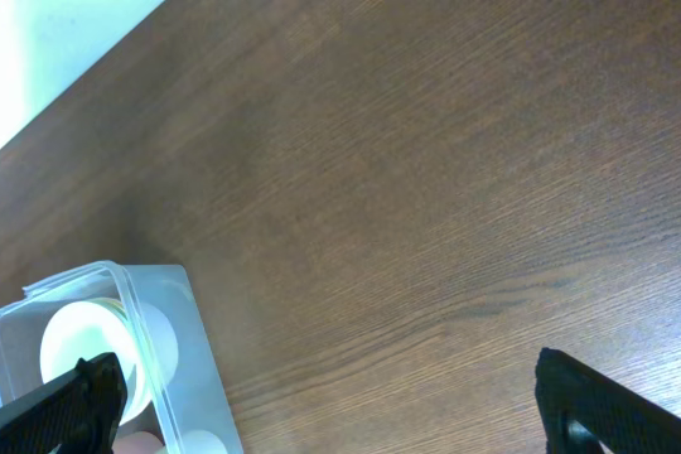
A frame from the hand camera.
Cam-frame end effector up/down to face the container near <188, 414> - Down.
the container near <188, 414> left or right of hand - Left.
the container near <188, 414> approach-axis distance ahead of gripper - 0.174 m.
